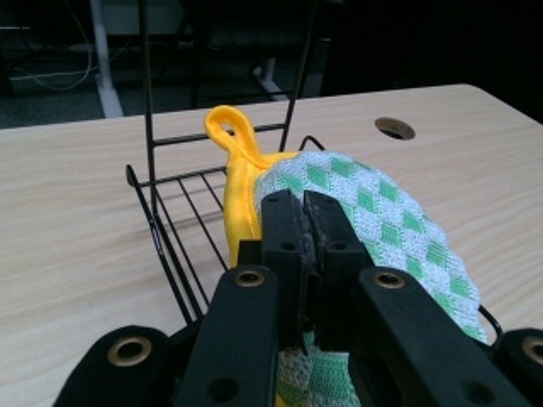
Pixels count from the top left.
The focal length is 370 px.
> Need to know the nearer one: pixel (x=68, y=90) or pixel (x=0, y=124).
Looks like pixel (x=0, y=124).
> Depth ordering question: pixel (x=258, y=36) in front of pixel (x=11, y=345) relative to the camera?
No
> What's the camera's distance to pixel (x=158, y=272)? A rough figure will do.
The depth is 24 cm.
